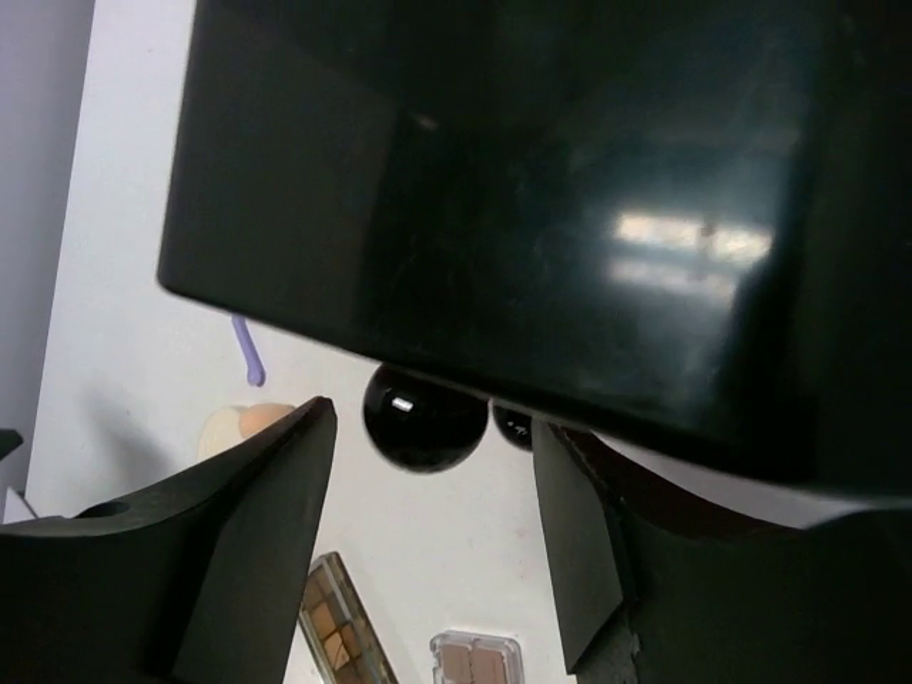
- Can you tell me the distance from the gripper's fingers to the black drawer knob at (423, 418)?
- ~2.6 cm
